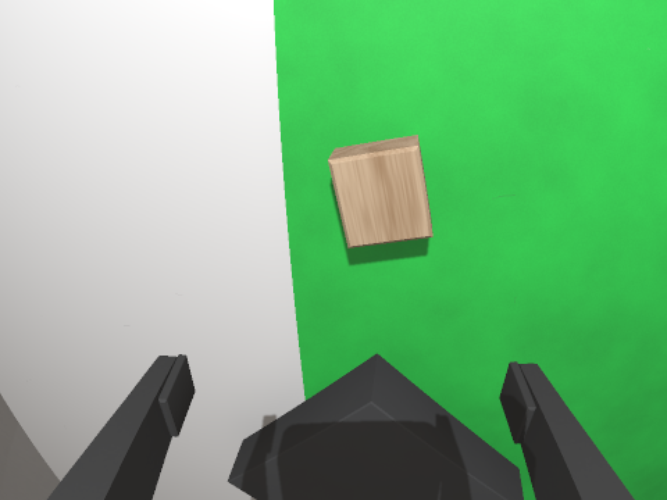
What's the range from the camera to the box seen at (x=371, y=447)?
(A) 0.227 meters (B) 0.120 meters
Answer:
(A)
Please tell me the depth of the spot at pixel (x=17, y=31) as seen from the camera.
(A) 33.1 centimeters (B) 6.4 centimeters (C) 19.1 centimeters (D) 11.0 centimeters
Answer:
(C)
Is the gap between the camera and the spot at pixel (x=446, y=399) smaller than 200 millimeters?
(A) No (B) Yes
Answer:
(A)
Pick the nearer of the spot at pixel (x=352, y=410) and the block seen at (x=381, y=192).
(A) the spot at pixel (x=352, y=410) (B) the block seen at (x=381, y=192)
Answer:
(B)
